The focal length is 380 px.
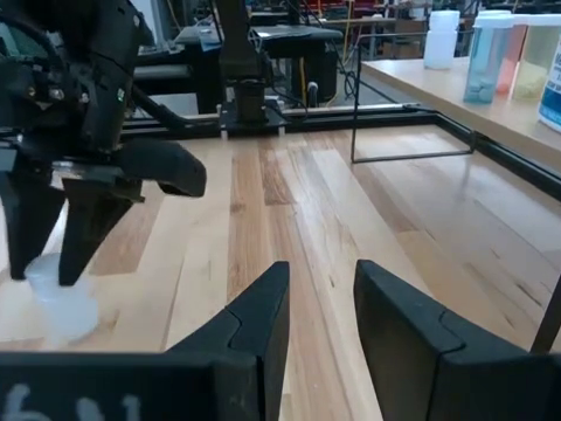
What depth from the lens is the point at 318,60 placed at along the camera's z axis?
1262 millimetres

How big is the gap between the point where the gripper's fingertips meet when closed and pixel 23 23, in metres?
0.23

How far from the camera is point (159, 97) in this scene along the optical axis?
1105mm

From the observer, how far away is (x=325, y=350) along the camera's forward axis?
27.6cm

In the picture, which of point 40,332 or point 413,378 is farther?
point 40,332

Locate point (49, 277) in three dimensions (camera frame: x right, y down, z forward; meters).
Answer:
(-0.158, 0.046, 0.260)

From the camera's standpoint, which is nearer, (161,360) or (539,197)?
(161,360)

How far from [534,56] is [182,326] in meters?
0.35

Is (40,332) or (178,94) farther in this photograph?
(178,94)

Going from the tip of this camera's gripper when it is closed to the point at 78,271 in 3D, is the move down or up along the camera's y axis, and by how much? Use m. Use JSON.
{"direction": "down", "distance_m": 0.023}

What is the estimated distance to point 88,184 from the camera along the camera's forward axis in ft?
0.81

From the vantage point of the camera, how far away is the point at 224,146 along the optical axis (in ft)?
2.23

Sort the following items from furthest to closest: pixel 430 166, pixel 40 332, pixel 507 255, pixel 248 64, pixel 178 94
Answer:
pixel 178 94 → pixel 248 64 → pixel 430 166 → pixel 507 255 → pixel 40 332

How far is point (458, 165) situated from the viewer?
1.855ft

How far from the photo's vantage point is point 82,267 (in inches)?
10.44

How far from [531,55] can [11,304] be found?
0.48m

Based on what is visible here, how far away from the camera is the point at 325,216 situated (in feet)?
1.47

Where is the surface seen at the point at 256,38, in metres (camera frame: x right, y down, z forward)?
(-0.040, -0.288, 0.636)

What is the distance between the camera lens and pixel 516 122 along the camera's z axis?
25.0 cm

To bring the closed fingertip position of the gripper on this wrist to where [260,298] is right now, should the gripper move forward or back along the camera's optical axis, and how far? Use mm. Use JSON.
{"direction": "back", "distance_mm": 29}

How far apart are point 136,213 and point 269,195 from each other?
16.8cm

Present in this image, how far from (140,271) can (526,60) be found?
38.0cm

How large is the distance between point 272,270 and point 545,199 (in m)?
0.49

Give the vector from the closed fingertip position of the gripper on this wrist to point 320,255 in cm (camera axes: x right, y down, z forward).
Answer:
(2.8, 2.6, 27.0)

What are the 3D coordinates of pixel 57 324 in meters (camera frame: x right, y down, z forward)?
(-0.159, 0.081, 0.271)

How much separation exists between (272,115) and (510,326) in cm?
56.7

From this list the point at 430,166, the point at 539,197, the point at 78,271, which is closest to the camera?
the point at 78,271
